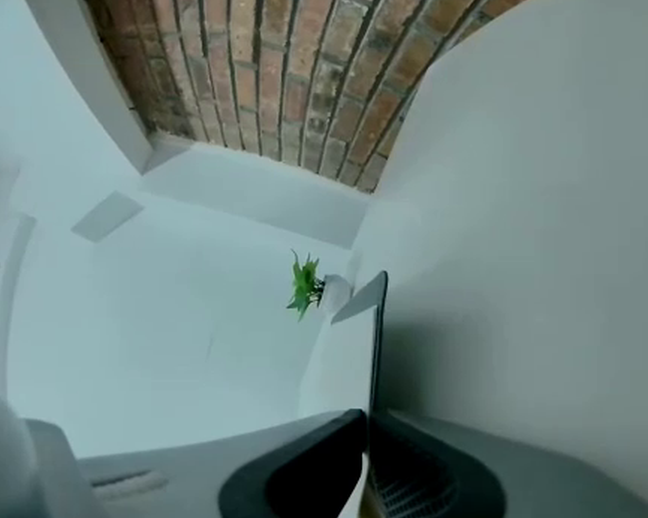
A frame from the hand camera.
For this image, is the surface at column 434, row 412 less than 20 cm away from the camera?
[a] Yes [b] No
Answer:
a
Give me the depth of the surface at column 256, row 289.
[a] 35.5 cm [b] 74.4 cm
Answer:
b
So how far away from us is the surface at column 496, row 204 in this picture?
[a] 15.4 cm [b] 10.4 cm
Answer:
b
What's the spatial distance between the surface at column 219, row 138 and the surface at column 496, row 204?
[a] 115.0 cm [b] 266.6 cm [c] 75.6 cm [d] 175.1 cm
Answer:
c
